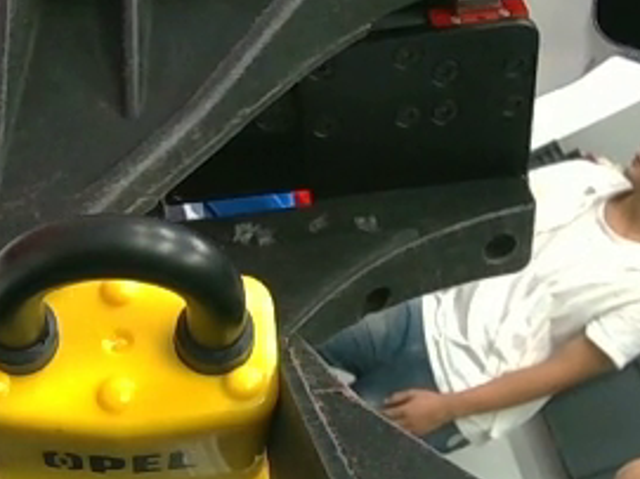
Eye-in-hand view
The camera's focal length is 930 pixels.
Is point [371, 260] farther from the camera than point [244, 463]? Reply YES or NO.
YES
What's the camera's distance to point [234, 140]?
22.0 cm
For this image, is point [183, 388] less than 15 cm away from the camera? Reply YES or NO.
YES
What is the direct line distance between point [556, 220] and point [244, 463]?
205.0 cm
